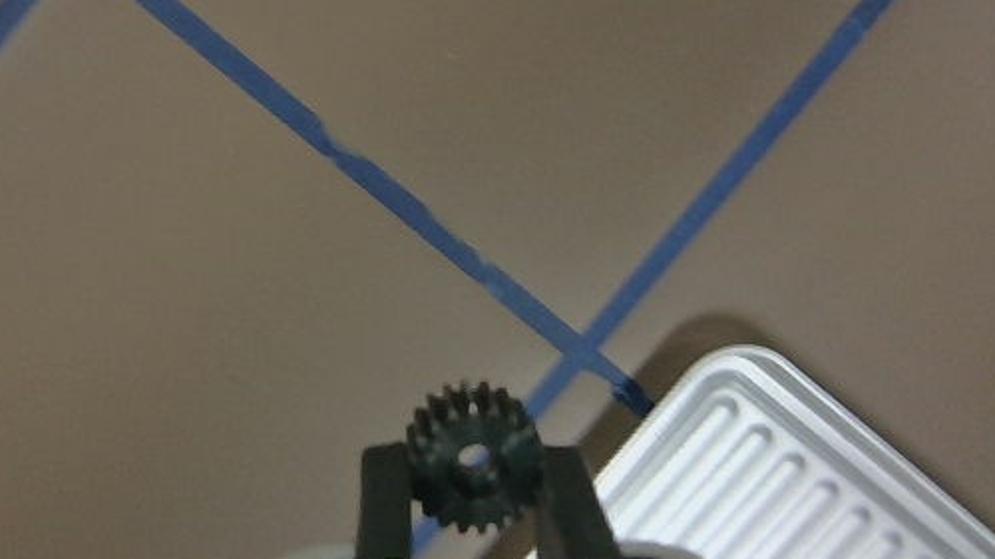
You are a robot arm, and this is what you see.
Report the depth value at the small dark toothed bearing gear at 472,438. approx. 15.1cm
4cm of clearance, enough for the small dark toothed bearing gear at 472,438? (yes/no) yes
